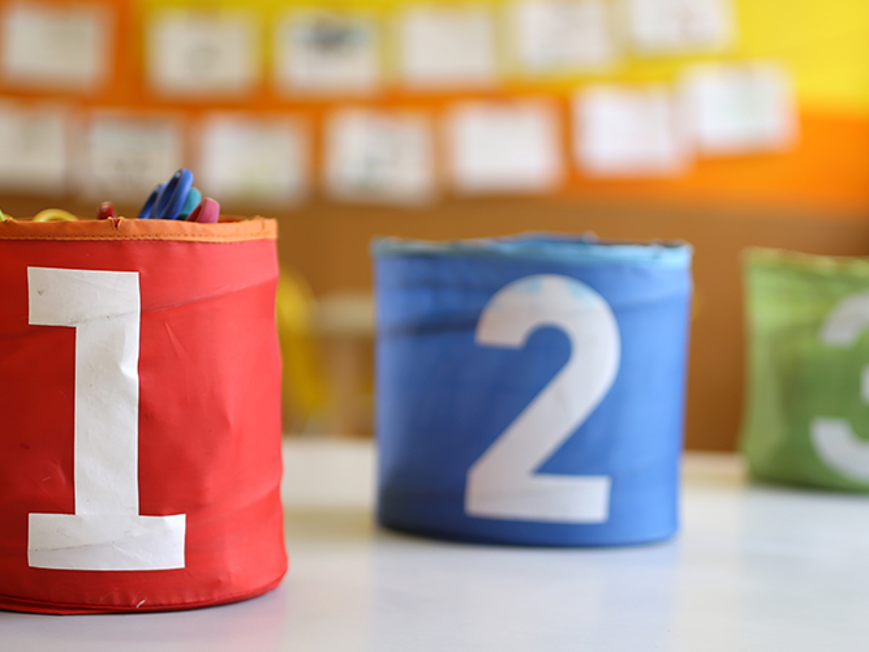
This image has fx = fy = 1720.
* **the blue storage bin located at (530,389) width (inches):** 5.8
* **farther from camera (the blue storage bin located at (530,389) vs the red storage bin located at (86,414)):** blue storage bin
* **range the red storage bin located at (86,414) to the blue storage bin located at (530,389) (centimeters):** 22.9
